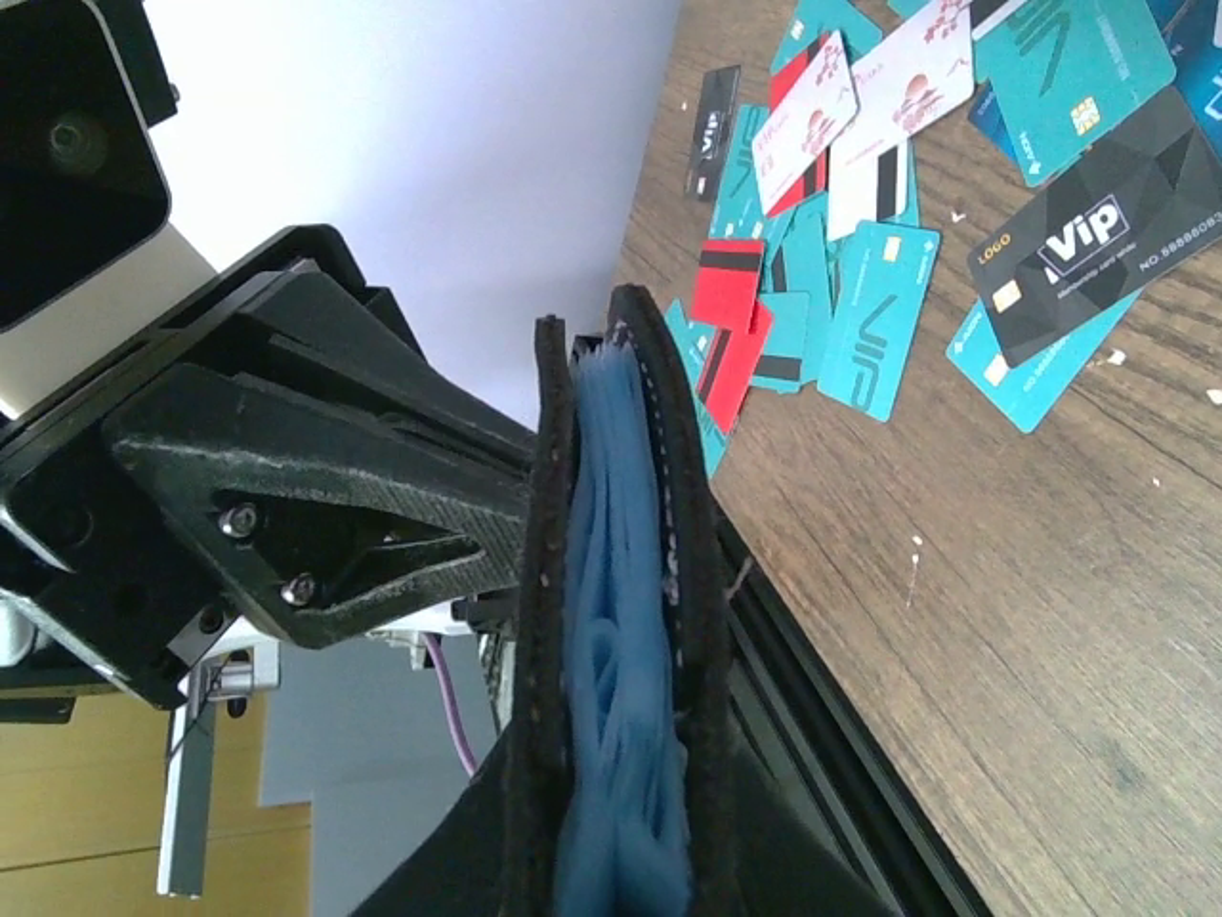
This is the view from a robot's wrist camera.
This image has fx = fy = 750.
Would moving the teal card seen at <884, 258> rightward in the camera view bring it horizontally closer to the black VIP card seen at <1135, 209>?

yes

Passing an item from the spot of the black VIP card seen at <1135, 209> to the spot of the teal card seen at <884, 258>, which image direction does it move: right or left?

left

